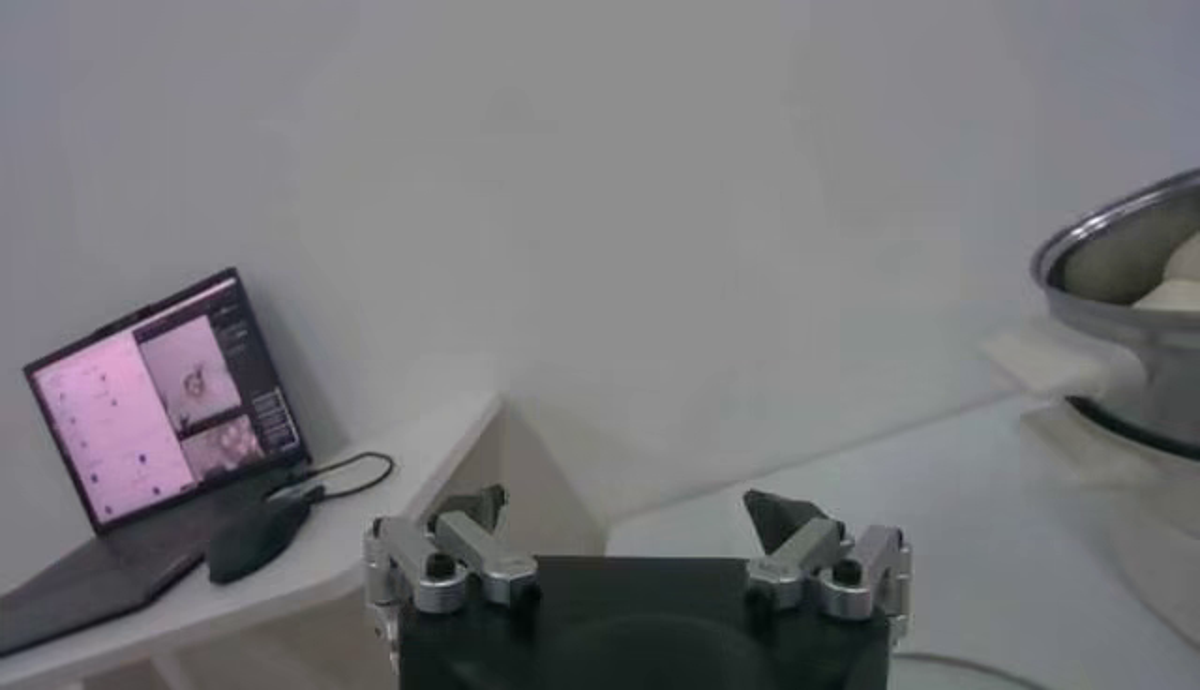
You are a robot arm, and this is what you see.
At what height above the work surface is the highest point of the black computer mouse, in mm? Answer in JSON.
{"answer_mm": 244}

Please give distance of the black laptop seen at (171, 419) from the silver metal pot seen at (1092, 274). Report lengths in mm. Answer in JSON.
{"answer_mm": 947}

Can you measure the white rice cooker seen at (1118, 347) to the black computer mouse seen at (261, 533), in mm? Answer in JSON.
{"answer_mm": 584}

